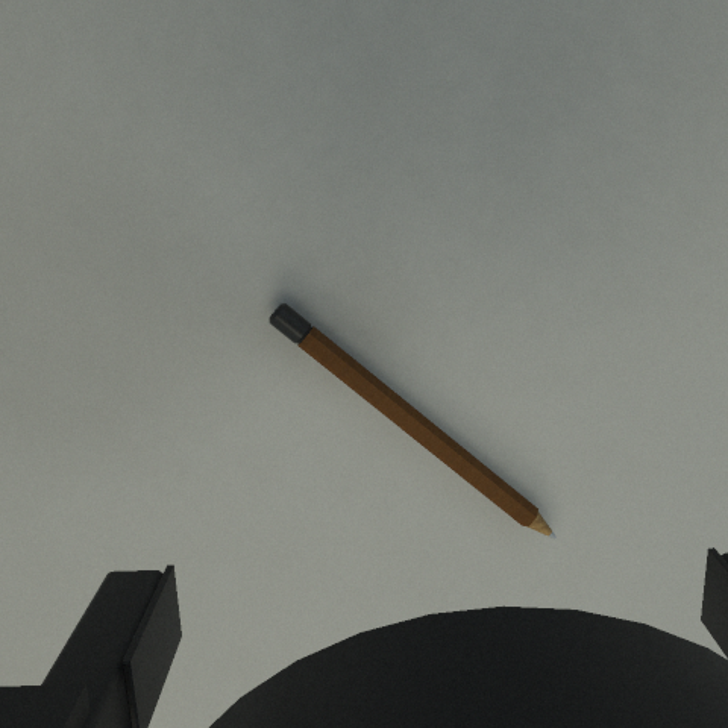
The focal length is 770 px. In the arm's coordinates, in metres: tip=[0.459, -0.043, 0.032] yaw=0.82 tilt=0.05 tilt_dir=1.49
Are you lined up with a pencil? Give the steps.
Pencil: at (407, 417)
Where the gripper would land: (394, 401)
Error right in the picture ≈ 0.004 m
Error up in the picture ≈ -0.004 m
Picture right, in the arm's axes = (cos(yaw), sin(yaw)) = (cos(0.82), sin(0.82)) = (0.682, 0.731)
Picture up, in the arm's axes = (-sin(yaw), cos(yaw)) = (-0.731, 0.682)
Move = error right * picture right + error up * picture up = 0.004 * (0.682, 0.731) + (-0.004) * (-0.731, 0.682) = (0.006, 0.000) m
Goal = tip + move = (0.459, -0.043) + (0.006, 0.000) = (0.465, -0.043) m
Distance to move = sqrt(0.006^2 + 0.000^2) = 0.006 m
Lined up (within 0.02 m)? 0.006 < 0.02, so yes
